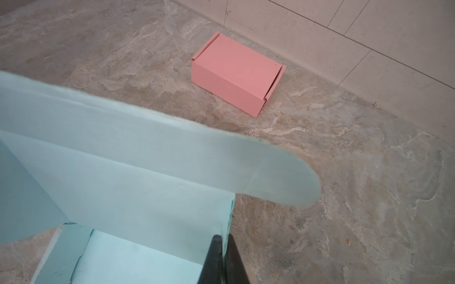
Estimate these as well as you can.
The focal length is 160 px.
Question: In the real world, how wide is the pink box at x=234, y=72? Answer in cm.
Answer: 15.5

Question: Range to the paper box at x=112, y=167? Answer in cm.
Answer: 9.0

